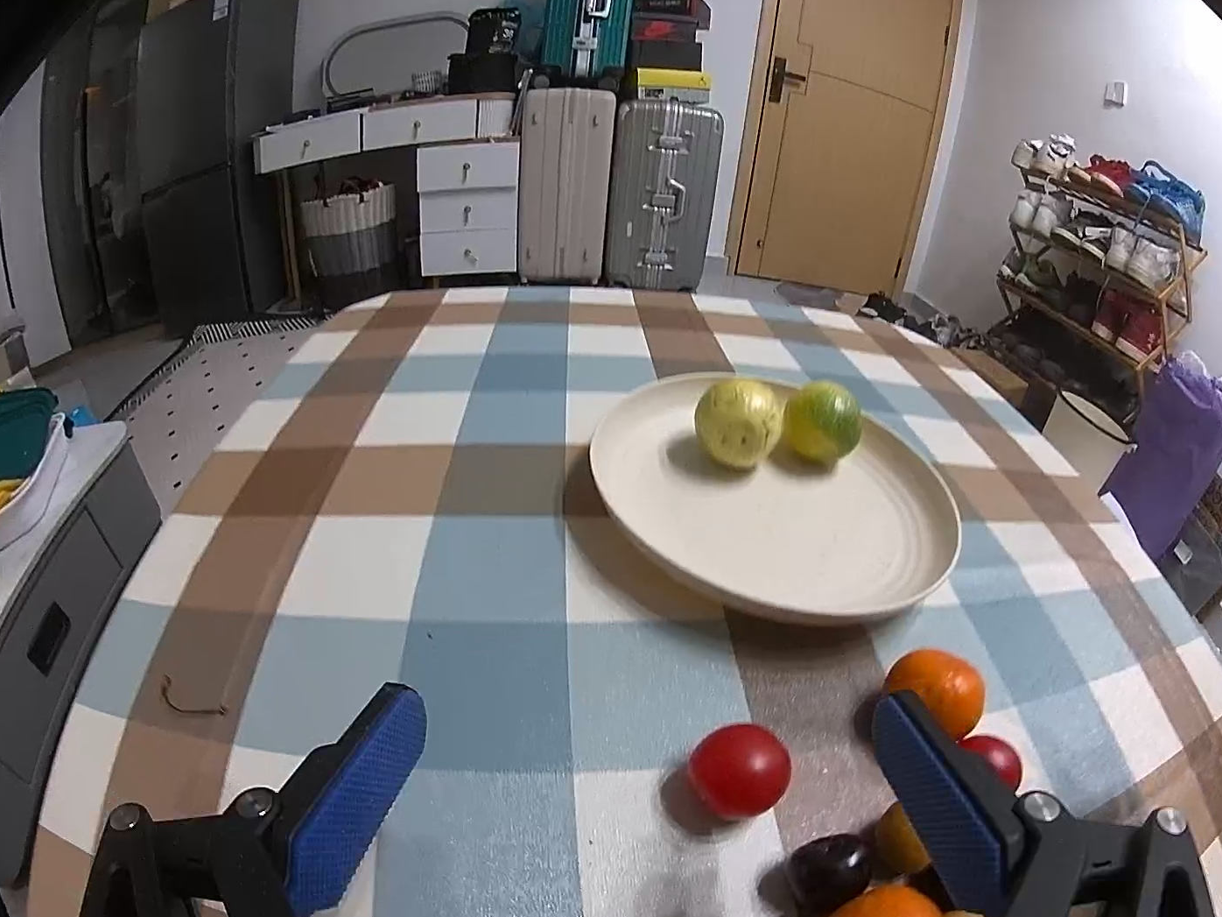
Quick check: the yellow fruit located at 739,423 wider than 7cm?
No.
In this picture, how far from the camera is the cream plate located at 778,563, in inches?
Somewhere near 11in.
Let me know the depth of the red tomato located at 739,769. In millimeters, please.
It's roughly 167mm from the lens.
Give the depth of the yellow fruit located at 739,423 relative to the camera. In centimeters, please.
30cm from the camera.
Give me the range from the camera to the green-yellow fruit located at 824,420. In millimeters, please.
About 323mm.
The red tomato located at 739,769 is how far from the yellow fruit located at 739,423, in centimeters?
It comes to 20cm.
